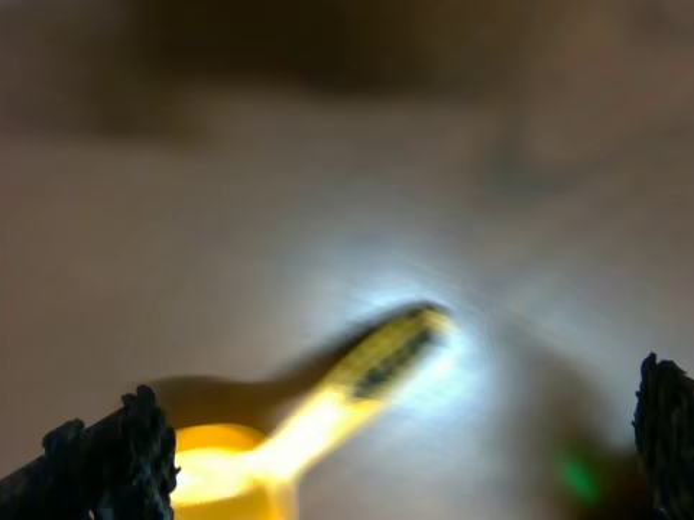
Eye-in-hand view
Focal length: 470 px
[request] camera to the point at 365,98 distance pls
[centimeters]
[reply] It's roughly 17.7 cm from the lens.
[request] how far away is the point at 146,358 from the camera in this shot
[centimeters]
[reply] The camera is 21.0 cm from the point at 146,358.
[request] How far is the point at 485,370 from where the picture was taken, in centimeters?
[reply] The point at 485,370 sits about 20.9 cm away.
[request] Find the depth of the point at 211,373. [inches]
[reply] That's 8.3 in.
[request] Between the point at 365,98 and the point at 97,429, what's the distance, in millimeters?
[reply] Around 138 mm, point to point.
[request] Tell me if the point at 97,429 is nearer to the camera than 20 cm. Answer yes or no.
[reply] yes
